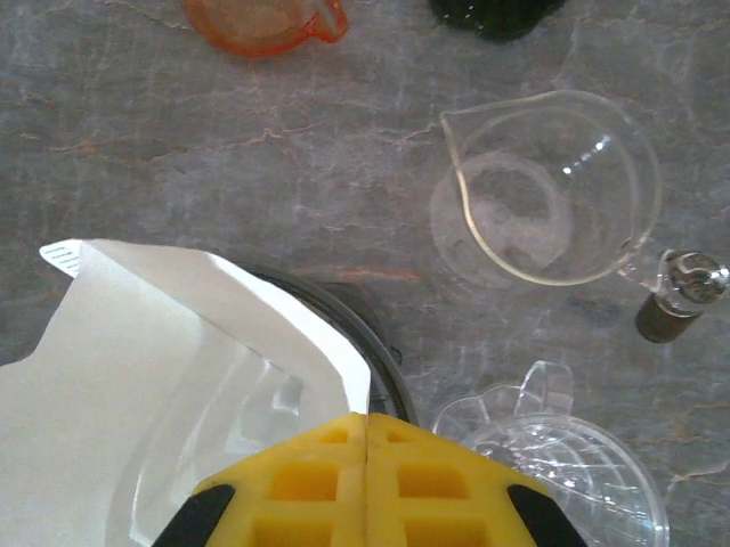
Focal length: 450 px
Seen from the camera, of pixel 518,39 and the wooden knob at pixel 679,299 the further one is pixel 518,39.
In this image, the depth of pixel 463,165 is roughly 28.2 centimetres.
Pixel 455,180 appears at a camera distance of 28.2 centimetres.
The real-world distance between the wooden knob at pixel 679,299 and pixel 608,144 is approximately 14.0 centimetres.
